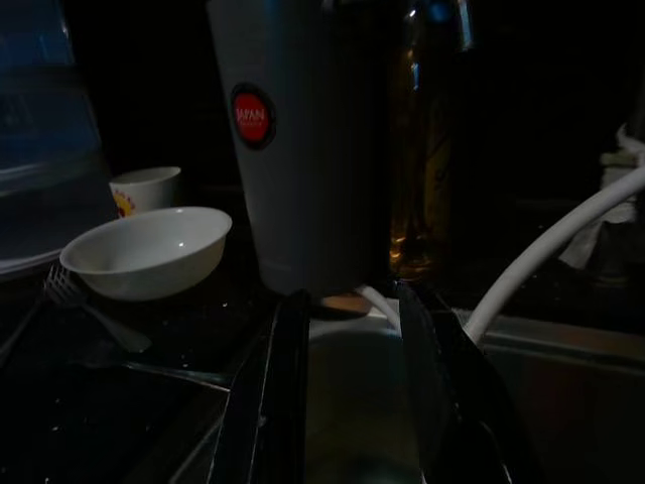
So how far is the point at (263, 407) from the point at (626, 386)? Answer in cm. Round it. Answer: 33
distance from camera to the point at (263, 407)? Answer in cm. Round it. Answer: 7
What's the length of the vector from the point at (318, 198) to the point at (188, 262)? Answer in cm. Round it. Answer: 13
Tell me the distance from the camera to the point at (317, 90). Answer in cm. Round it. Answer: 29
depth from camera for the point at (188, 262)
Answer in cm. Round it. Answer: 35
Need the closer of the point at (112, 189) and the point at (318, 198) to the camera. Answer: point at (318, 198)
